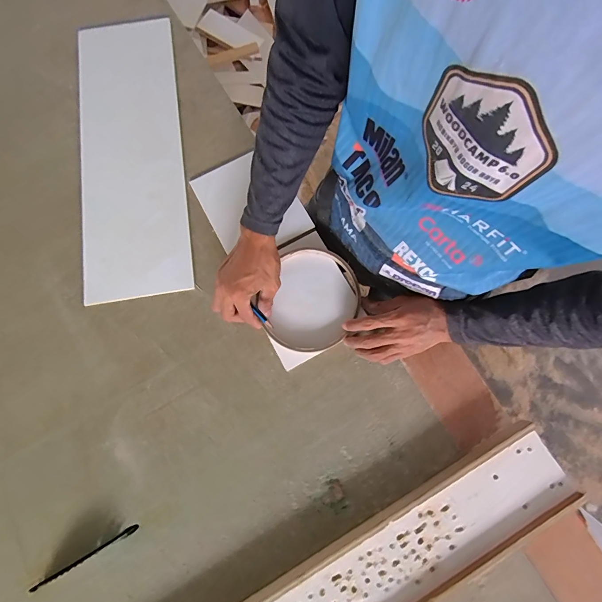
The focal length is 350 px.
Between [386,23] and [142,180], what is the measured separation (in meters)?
0.482

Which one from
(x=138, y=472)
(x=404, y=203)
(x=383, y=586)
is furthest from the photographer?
(x=138, y=472)

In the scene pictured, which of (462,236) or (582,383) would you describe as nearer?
(462,236)

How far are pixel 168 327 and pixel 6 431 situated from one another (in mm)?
272

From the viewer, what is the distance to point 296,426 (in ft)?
1.680

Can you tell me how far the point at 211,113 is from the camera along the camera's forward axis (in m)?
0.639

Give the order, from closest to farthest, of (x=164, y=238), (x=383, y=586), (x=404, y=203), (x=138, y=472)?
(x=404, y=203) → (x=383, y=586) → (x=138, y=472) → (x=164, y=238)

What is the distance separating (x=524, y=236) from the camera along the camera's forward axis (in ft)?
1.110

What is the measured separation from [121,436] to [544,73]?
0.608 meters

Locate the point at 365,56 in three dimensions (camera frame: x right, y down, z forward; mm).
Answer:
(57, -218, 312)

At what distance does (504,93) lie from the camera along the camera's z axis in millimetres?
230

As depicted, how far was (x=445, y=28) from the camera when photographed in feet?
0.777

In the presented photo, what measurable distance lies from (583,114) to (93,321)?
63.1 cm

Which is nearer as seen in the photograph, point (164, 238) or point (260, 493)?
point (260, 493)

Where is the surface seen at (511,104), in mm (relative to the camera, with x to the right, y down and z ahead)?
(139, -130, 231)

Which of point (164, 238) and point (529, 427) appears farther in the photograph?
point (164, 238)

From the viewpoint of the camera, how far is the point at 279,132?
1.371 feet

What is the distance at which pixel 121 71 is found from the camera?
2.101 ft

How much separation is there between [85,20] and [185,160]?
40.1 cm

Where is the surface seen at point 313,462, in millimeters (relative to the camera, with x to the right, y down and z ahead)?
(18, 232, 500)

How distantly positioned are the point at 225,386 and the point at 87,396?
206 millimetres

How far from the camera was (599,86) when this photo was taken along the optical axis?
19.6cm

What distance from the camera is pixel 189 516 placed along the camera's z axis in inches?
19.14
